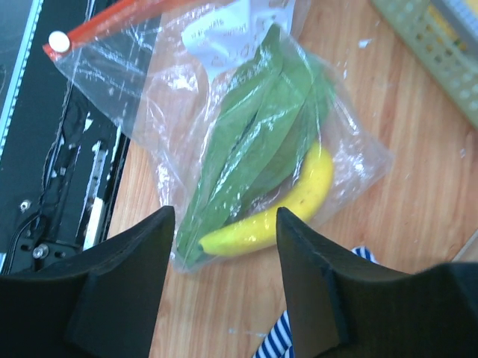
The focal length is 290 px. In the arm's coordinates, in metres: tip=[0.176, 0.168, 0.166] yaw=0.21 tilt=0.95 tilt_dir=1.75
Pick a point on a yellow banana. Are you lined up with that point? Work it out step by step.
Yellow banana: at (251, 234)
Going straight down, the gripper lands at: (224, 210)
Offset right in the picture ≈ 0.022 m
Offset up in the picture ≈ -0.020 m
Picture right, in the arm's axes = (cos(yaw), sin(yaw)) = (cos(0.21), sin(0.21)) = (0.978, 0.208)
Picture up, in the arm's axes = (-sin(yaw), cos(yaw)) = (-0.208, 0.978)
Move = offset right · picture right + offset up · picture up = 0.022 · (0.978, 0.208) + (-0.020) · (-0.208, 0.978) = (0.026, -0.015) m
New position = tip + move = (0.176, 0.168) + (0.026, -0.015) = (0.202, 0.153) m
Length of the move = √(0.026² + (-0.015)²) = 0.030 m
Lined up (within 0.02 m)? 0.030 ≥ 0.02, so no
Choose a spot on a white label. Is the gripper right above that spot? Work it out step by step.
White label: at (225, 39)
Going straight down, the gripper lands at: (224, 210)
Offset right in the picture ≈ 0.000 m
Offset up in the picture ≈ 0.140 m
Picture right, in the arm's axes = (cos(yaw), sin(yaw)) = (cos(0.21), sin(0.21)) = (0.978, 0.208)
Picture up, in the arm's axes = (-sin(yaw), cos(yaw)) = (-0.208, 0.978)
Move = offset right · picture right + offset up · picture up = 0.000 · (0.978, 0.208) + 0.140 · (-0.208, 0.978) = (-0.029, 0.137) m
New position = tip + move = (0.176, 0.168) + (-0.029, 0.137) = (0.147, 0.305) m
Length of the move = √((-0.029)² + 0.137²) = 0.140 m
Lined up (within 0.02 m)? 0.140 ≥ 0.02, so no
